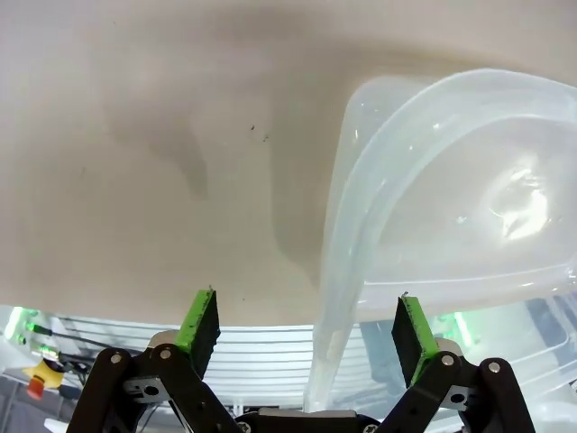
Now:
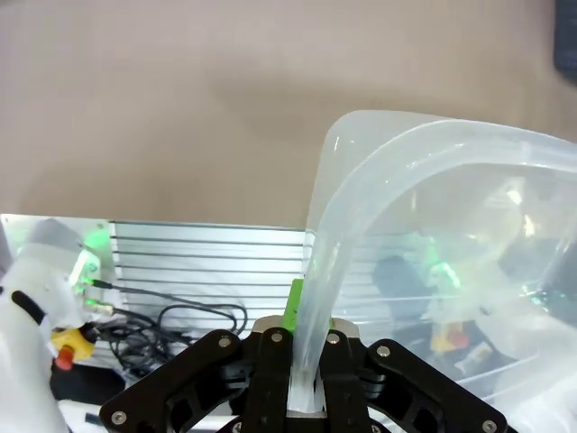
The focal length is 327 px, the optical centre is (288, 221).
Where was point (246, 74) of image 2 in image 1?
[24, 128]
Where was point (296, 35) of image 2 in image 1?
[69, 37]
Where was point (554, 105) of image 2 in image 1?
out of view
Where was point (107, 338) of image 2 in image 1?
[71, 370]
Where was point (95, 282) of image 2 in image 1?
[35, 328]
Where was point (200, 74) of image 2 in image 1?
out of view
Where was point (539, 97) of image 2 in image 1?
out of view
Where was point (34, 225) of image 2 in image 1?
out of view
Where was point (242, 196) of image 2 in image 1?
[91, 291]
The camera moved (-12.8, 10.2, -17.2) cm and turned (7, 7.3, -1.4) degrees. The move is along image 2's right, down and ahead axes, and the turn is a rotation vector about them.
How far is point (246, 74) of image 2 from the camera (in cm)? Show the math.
Same point in image 1: (24, 128)
Lens distortion: too large to triangulate
Depth ≈ 29.7 cm
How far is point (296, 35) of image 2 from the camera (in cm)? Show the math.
Same point in image 1: (69, 37)
Lens distortion: too large to triangulate
Depth ≈ 28.5 cm
